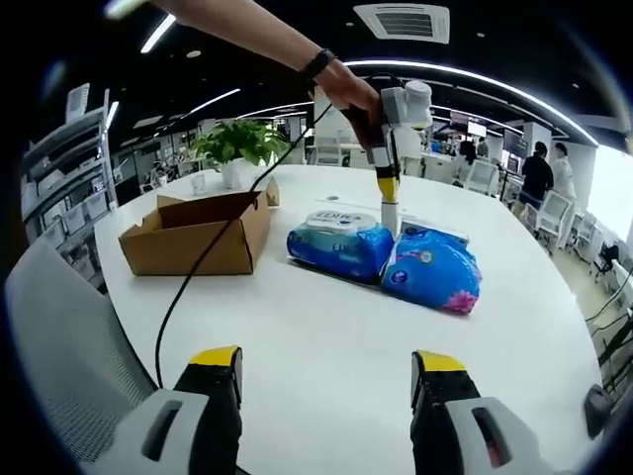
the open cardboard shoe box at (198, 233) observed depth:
259 mm
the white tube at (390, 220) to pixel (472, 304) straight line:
186 mm
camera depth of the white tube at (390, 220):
331 mm
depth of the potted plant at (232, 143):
653 mm
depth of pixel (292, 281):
292 mm
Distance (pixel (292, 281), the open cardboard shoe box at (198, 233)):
156 mm
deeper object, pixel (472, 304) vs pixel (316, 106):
pixel (316, 106)
